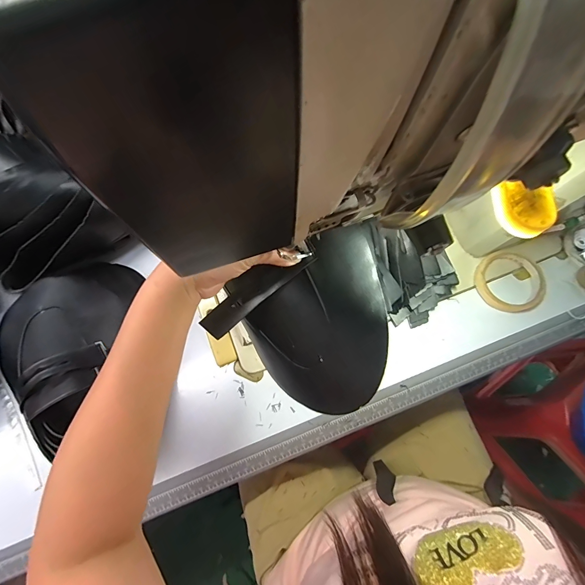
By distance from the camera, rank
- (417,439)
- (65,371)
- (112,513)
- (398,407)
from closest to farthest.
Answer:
(112,513) → (65,371) → (398,407) → (417,439)

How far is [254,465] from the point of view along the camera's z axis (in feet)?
1.397

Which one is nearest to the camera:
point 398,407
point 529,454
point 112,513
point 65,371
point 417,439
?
point 112,513

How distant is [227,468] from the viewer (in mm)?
421

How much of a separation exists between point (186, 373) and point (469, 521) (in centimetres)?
35.1

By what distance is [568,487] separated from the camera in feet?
3.162

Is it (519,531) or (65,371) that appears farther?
(65,371)

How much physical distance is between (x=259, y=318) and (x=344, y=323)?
3.27 inches

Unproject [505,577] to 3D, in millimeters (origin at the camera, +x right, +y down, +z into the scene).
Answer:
(142, 190, 222)

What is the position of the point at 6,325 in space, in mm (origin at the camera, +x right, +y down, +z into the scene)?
(-369, 42, 430)

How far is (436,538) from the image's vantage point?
0.864 feet

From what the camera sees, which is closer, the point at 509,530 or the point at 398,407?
the point at 509,530

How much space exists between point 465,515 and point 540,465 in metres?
0.993

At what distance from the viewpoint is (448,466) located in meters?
0.505

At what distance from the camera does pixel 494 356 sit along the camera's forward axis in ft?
1.500

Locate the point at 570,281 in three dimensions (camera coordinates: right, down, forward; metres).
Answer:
(0.395, -0.015, 0.473)

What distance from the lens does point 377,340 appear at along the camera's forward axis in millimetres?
281

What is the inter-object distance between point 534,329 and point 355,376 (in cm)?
33.6

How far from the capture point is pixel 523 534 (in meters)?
0.246

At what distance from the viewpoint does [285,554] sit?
17.95 inches

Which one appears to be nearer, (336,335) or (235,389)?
(336,335)

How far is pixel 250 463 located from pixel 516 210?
396mm

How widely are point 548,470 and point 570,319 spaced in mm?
818
